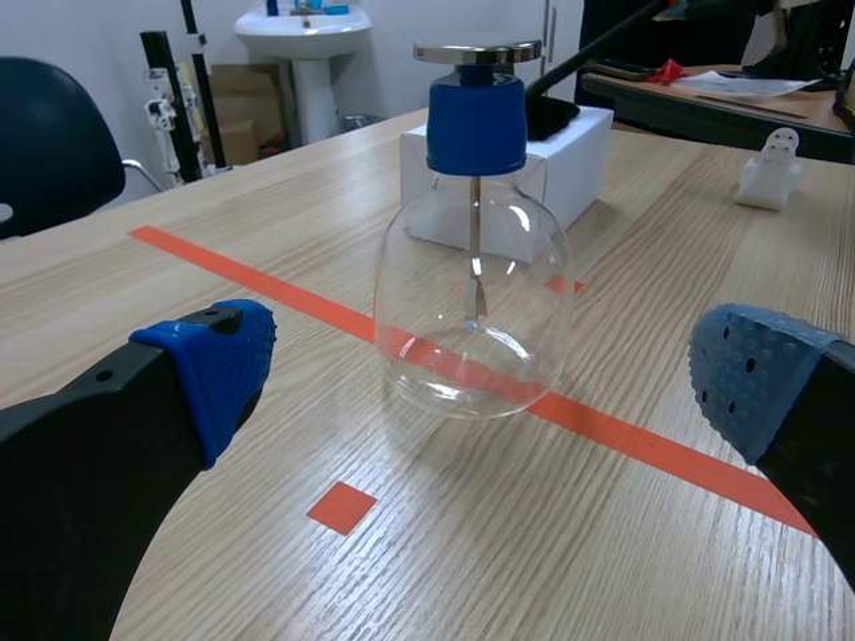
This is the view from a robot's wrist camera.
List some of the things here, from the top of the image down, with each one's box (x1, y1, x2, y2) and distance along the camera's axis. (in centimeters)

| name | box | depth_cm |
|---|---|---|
| white pedestal sink | [235, 3, 371, 144] | 209.8 |
| clear glass bottle | [374, 43, 574, 418] | 20.2 |
| black chair | [0, 57, 162, 239] | 77.5 |
| cardboard box | [210, 65, 286, 143] | 230.6 |
| white paper sheet | [672, 72, 819, 97] | 92.2 |
| white box | [401, 107, 613, 263] | 36.8 |
| cardboard box | [203, 120, 259, 166] | 220.3 |
| white plastic holder | [736, 128, 802, 211] | 45.8 |
| red tape strip | [131, 226, 814, 536] | 21.3 |
| red square sticker | [307, 482, 377, 536] | 20.7 |

